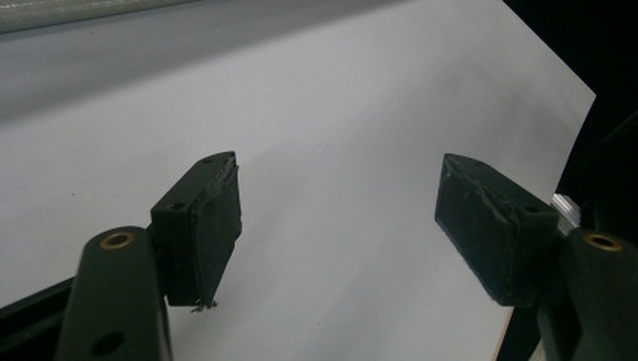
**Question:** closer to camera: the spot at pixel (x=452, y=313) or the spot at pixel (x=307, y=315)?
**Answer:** spot at pixel (x=307, y=315)

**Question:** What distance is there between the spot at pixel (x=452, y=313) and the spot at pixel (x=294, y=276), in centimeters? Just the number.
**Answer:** 9.9

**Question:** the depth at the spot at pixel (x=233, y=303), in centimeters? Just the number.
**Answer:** 13.9

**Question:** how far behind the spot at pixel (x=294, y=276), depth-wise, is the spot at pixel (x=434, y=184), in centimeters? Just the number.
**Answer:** 7.6

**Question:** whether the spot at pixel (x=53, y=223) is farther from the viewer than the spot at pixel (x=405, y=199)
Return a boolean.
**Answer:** False

